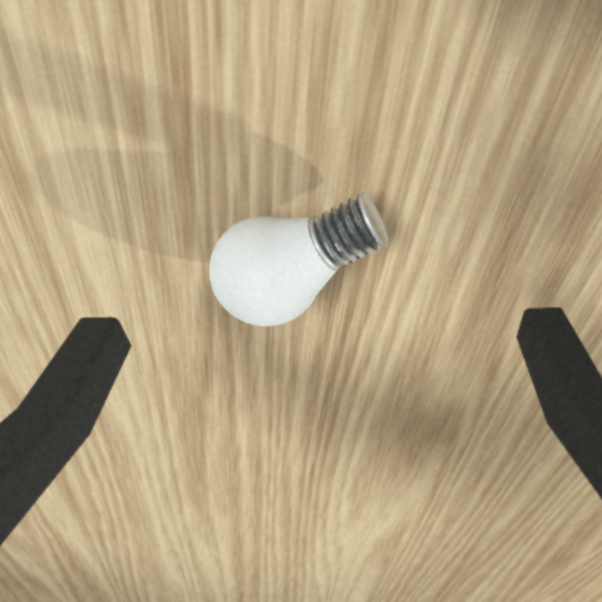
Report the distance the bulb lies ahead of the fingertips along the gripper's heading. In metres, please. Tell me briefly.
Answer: Looking down the gripper's axis, the fingertips are behind the bulb by 0.017 m.
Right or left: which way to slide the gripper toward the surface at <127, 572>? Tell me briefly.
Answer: To bring the tool in line with the surface at <127, 572>, nudge it left.
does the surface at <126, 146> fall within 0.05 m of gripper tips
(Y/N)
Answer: N
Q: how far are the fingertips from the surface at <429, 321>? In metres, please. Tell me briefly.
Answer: From the fingertips, the distance to the surface at <429, 321> comes to 0.069 m.
